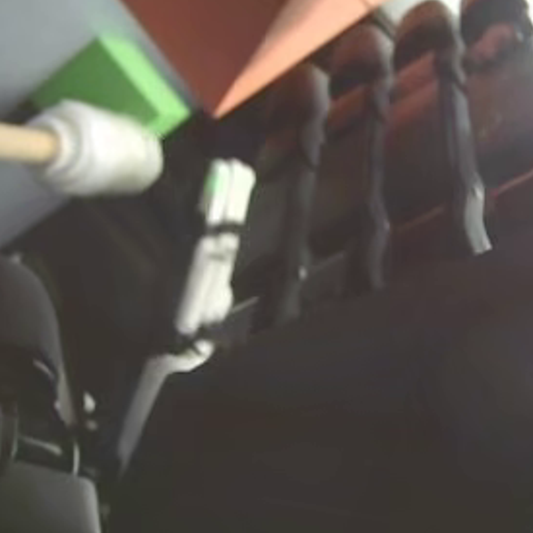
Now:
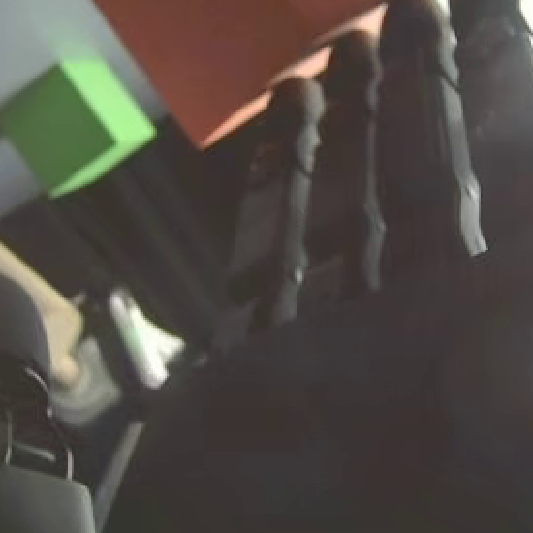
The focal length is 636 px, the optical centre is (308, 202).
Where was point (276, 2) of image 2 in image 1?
out of view
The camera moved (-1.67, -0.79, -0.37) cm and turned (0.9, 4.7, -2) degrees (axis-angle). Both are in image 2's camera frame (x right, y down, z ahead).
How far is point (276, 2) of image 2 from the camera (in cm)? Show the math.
Match in image 1: out of view, so can't triangulate
Depth by eye ≈ 16.0 cm
